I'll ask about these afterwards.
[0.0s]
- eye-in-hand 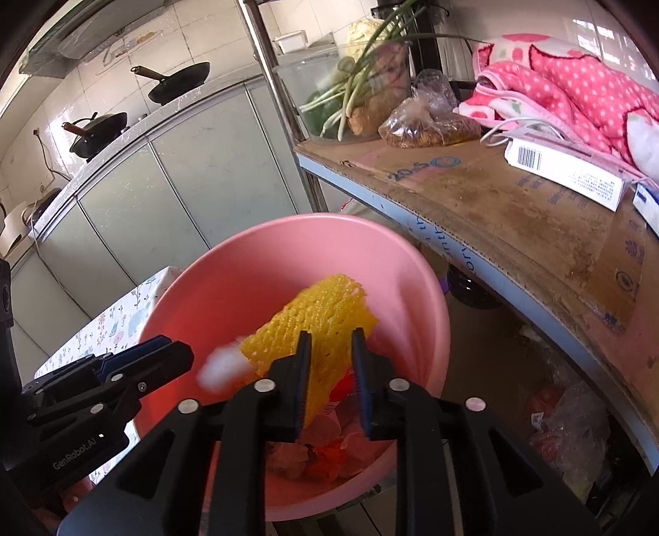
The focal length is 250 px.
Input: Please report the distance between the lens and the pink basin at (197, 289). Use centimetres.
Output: 21.1 cm.
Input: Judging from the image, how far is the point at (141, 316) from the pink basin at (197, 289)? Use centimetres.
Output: 12.0 cm.
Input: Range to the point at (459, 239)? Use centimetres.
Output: 15.7 cm.
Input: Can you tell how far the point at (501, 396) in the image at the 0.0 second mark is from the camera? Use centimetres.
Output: 33.0 cm.
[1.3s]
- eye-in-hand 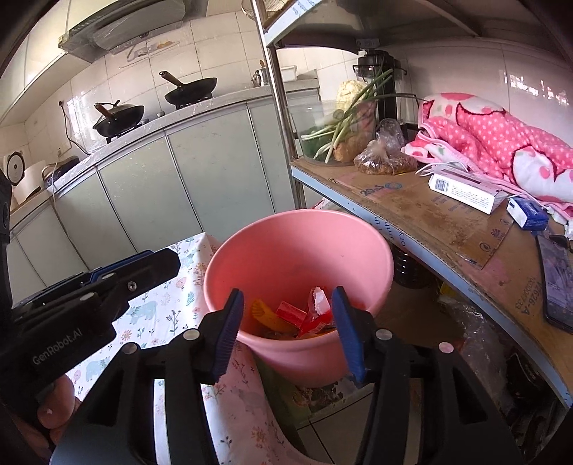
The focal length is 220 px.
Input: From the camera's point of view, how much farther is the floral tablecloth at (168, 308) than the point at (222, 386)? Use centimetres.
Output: 10.1 cm.
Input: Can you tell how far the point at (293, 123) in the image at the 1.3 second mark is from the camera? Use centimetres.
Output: 49.4 cm.
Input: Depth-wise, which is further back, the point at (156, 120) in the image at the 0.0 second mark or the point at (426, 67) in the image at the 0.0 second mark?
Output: The point at (156, 120) in the image at the 0.0 second mark.
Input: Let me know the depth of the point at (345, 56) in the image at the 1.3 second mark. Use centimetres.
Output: 65.5 cm.
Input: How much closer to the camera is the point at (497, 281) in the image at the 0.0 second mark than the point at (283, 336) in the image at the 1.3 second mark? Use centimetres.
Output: 18.7 cm.
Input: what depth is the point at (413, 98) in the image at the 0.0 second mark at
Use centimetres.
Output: 27.1 cm.
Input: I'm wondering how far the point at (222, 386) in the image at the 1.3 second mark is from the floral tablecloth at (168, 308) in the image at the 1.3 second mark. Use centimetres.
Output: 15.3 cm.
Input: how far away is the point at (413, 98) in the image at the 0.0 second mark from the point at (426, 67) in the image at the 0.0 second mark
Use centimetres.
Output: 11.2 cm.
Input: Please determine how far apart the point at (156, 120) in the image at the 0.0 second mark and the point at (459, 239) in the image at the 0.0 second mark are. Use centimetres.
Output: 94.8 cm.
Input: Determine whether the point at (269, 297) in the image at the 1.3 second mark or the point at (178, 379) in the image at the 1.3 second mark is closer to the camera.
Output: The point at (178, 379) in the image at the 1.3 second mark.
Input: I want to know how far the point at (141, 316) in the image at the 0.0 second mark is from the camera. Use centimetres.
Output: 24.4 cm.
